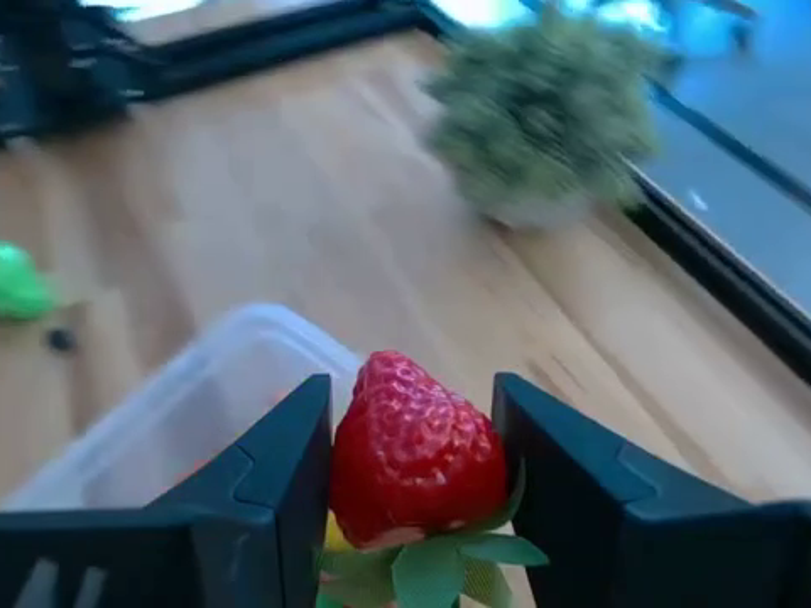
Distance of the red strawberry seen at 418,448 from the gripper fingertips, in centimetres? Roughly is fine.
Estimated at 2 cm.
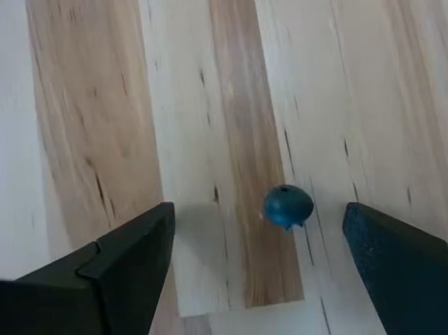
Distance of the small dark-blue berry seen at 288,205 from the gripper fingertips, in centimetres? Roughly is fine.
Estimated at 1 cm.
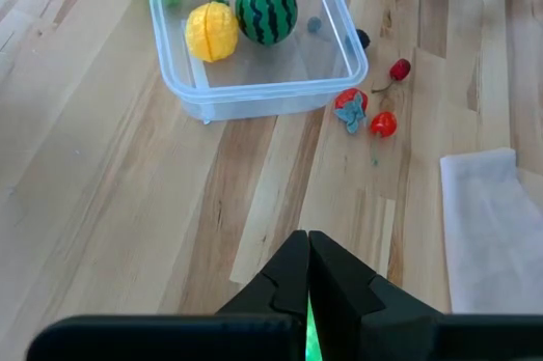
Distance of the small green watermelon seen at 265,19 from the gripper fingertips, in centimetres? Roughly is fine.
Estimated at 26 cm.
